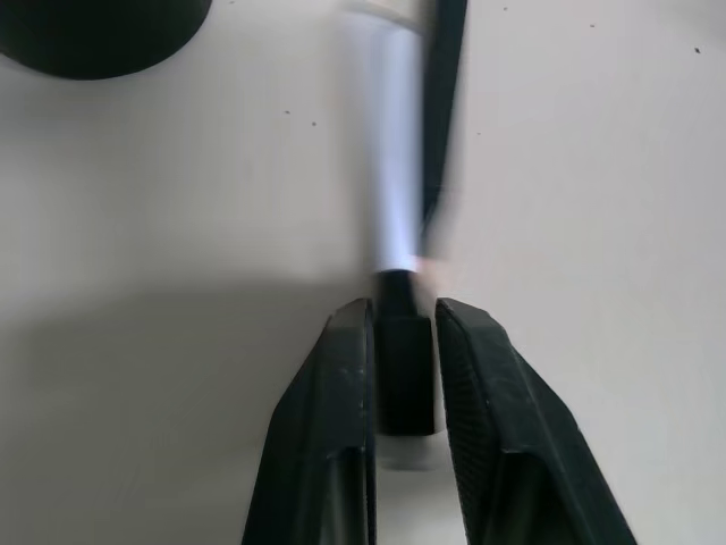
In this image, the depth of the surface at [244, 162] is roughly 11 centimeters.
Seen from the camera, the surface at [491, 350] lies at a depth of 7 centimeters.
From the camera, the surface at [254, 77] is more distant than the surface at [323, 395] by 5 centimeters.
Checking the surface at [576, 433] against the surface at [239, 203], the one with less depth is the surface at [576, 433].
